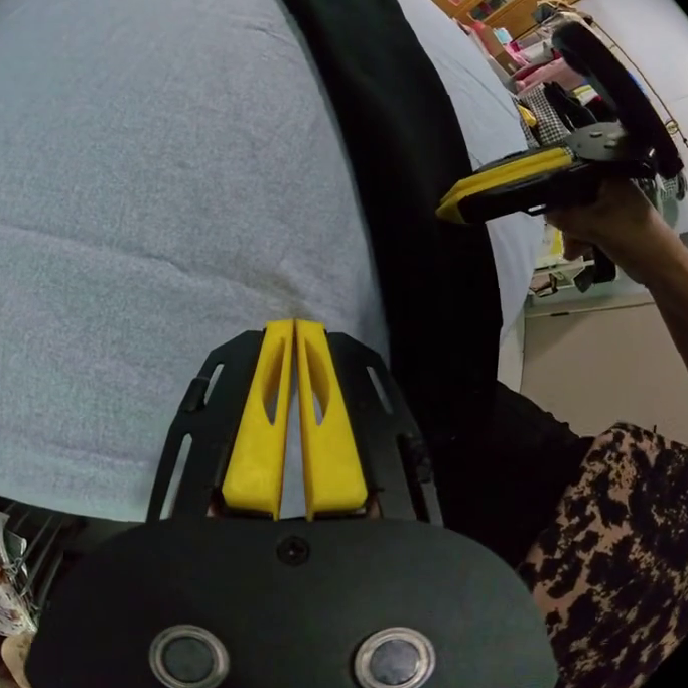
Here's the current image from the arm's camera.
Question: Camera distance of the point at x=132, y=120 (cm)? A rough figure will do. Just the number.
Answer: 13

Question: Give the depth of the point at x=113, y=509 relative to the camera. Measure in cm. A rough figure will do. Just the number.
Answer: 13

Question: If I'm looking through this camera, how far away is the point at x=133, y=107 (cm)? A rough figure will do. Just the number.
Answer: 13

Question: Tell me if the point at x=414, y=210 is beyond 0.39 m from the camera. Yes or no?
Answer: No

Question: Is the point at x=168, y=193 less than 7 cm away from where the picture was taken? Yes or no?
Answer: No

